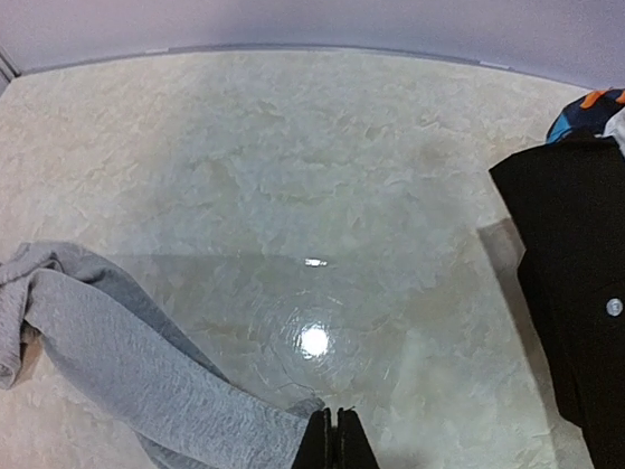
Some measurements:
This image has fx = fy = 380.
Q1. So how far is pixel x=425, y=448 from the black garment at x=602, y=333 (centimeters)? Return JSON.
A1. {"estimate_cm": 17.0}

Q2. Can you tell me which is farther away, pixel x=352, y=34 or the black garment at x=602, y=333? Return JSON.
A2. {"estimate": "pixel x=352, y=34"}

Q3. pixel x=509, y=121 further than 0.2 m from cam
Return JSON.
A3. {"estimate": true}

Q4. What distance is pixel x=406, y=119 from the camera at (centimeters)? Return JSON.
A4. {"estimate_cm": 41.8}

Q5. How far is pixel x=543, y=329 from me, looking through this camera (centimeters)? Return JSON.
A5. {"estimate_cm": 29.5}

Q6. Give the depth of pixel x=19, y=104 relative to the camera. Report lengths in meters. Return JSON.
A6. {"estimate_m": 0.523}

